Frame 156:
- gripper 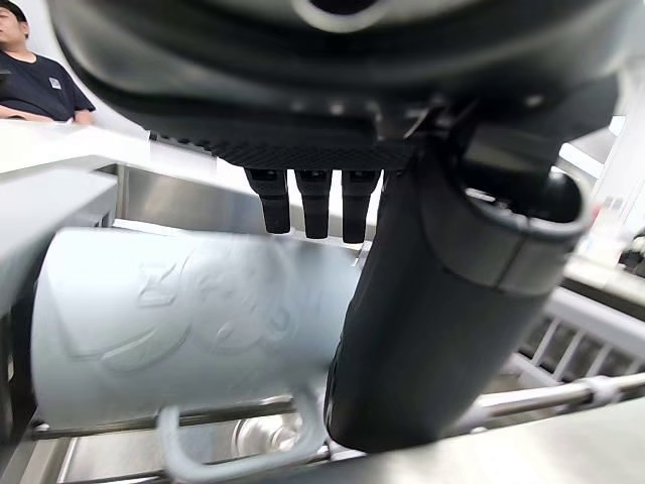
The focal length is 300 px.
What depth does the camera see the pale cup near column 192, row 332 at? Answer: around 9.0cm
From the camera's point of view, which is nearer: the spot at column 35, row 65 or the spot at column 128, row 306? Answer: the spot at column 128, row 306
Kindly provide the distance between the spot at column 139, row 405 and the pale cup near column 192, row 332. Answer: around 2.3cm
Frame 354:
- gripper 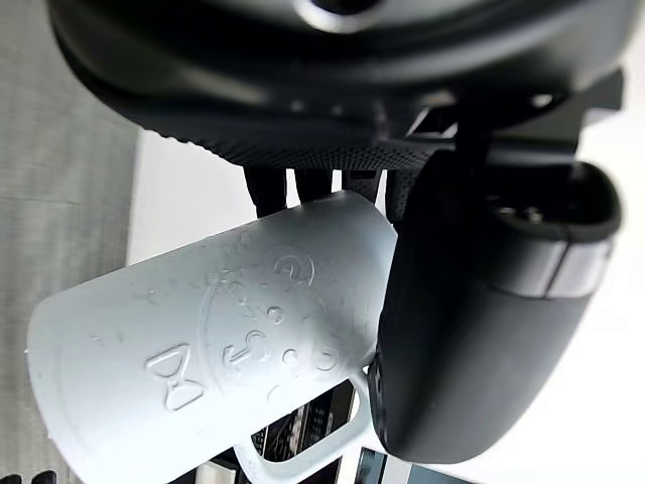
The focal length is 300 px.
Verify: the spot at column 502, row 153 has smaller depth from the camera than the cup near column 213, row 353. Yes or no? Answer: yes
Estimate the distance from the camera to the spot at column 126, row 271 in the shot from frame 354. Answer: around 9.0cm
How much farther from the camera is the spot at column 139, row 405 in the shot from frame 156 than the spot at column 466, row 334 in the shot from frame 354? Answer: 2.7cm
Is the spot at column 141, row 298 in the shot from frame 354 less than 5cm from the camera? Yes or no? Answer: no
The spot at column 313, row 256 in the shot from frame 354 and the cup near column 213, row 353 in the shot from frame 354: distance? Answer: around 3.9cm
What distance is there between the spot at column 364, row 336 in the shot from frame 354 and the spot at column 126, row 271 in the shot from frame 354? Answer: around 7.5cm
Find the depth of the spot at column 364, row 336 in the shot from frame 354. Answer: around 9.4cm
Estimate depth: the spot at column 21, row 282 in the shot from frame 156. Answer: around 8.4cm
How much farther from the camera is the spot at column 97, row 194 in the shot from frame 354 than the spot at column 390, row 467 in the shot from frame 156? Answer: 67.8cm
